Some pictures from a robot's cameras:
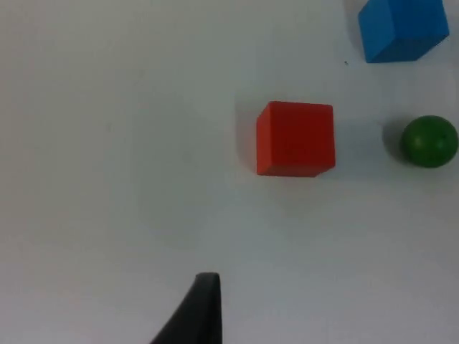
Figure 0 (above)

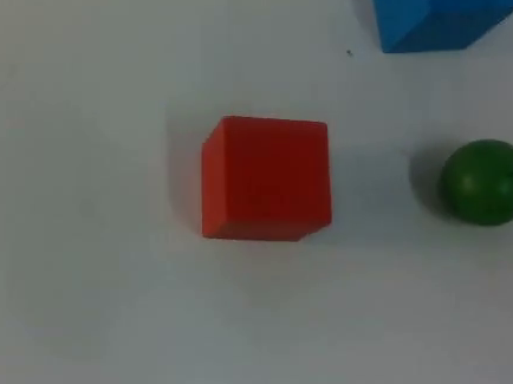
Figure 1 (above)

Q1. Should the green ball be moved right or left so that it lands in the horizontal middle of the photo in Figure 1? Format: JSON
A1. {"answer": "left"}

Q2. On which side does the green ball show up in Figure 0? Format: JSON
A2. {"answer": "right"}

